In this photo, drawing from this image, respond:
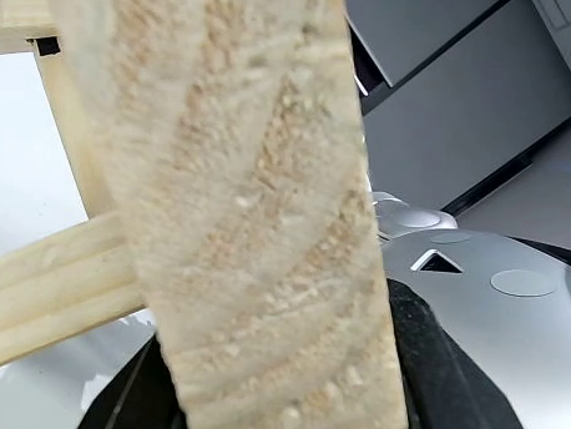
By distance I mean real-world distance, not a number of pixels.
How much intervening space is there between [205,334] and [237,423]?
1.5 cm

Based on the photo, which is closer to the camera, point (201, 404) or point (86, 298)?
point (201, 404)

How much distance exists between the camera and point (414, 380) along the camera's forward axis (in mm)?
57

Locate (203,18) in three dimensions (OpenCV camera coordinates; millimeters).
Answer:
(-10, -25, 53)

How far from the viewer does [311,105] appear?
0.054 metres

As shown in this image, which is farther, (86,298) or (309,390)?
(86,298)

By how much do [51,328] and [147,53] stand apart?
63 mm

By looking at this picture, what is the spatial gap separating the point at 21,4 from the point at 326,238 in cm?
14.9

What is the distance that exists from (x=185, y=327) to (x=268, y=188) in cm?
2.4

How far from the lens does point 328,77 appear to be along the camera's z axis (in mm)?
54

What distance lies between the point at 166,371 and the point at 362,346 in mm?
35

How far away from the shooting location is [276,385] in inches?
2.15

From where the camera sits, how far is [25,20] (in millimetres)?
140

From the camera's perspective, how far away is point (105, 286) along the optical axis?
0.087 m

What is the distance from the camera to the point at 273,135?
0.054 metres

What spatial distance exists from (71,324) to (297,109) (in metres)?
0.068

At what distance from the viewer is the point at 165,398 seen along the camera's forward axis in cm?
5.8

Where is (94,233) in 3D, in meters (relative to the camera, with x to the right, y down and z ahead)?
(-0.045, 0.005, 0.091)

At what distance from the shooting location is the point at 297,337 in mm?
54

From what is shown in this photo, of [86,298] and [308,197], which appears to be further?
[86,298]

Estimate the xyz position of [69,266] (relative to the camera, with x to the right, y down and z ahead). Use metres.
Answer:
(-0.049, 0.012, 0.088)
